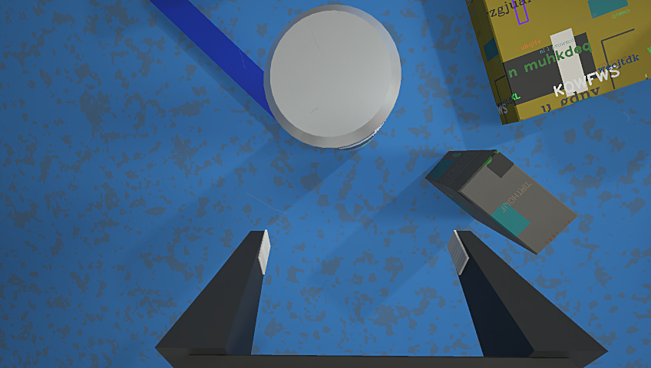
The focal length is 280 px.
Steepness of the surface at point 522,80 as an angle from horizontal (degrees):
0 degrees
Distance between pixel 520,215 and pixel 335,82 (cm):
12.1 cm
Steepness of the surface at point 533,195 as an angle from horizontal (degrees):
0 degrees
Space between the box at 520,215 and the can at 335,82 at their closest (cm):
5.4 cm
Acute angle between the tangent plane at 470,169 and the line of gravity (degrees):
0 degrees
